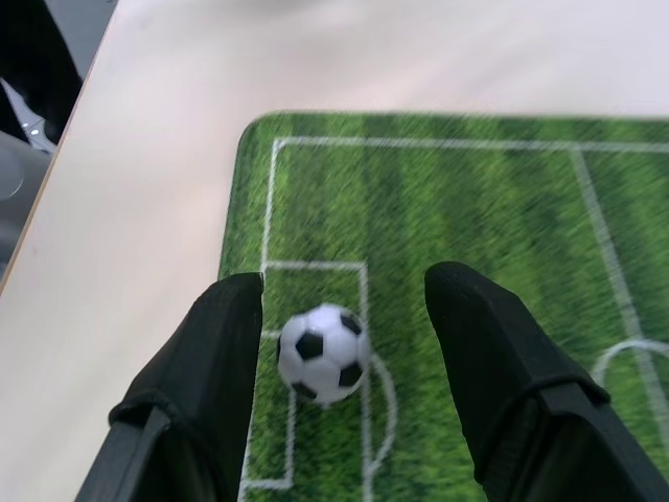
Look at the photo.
**Question:** Along the viewing direction, how far away is the spot at pixel <297, 208> in centimeters? Answer in JSON.
**Answer:** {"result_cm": 13.8}

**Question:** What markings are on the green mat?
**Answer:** The mat has white lines like those of a soccer pitch.

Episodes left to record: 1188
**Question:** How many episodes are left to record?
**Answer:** 1188 episodes

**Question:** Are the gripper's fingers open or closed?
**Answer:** The gripper's fingers are open, with a gap between them.

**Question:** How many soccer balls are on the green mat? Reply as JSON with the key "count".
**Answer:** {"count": 1}

